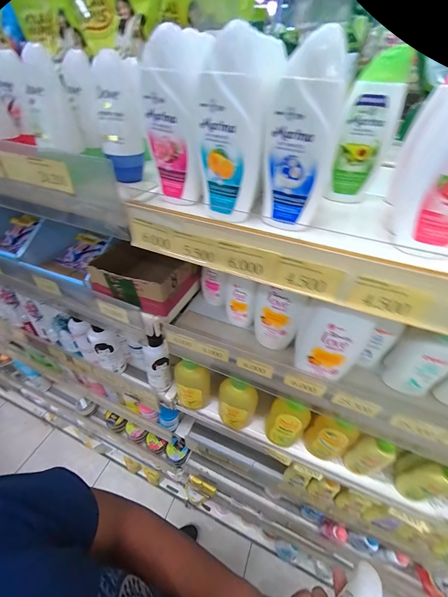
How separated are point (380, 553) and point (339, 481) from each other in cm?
41.1

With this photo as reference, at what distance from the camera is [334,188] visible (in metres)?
0.276

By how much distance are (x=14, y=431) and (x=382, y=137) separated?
94.80 inches

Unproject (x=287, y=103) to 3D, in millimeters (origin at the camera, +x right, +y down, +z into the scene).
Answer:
(44, -136, 173)

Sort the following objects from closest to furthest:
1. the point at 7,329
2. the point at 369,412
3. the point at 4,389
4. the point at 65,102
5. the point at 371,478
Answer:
1. the point at 65,102
2. the point at 369,412
3. the point at 371,478
4. the point at 7,329
5. the point at 4,389

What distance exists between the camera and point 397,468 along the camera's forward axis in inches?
16.90

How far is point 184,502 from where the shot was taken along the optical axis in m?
1.149

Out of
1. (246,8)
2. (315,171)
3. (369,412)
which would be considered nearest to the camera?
(315,171)

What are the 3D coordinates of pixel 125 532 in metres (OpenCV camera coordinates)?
(-0.147, 0.349, 0.369)

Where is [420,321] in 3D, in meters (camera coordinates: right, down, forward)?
(0.143, 0.017, 0.180)

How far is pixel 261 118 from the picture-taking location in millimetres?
185

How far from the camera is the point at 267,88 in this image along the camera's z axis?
0.175 m

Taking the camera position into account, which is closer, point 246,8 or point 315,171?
point 315,171

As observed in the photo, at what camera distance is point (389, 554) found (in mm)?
604

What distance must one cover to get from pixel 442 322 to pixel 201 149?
8.89 inches

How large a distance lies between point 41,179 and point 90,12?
0.443 meters

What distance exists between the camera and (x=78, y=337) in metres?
0.527

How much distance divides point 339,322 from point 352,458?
0.315m

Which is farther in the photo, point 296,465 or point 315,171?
point 296,465

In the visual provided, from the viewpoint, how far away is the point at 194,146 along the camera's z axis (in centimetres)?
20.9

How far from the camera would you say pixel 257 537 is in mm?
1092

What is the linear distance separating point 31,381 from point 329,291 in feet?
4.150

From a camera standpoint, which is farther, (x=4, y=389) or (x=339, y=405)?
(x=4, y=389)
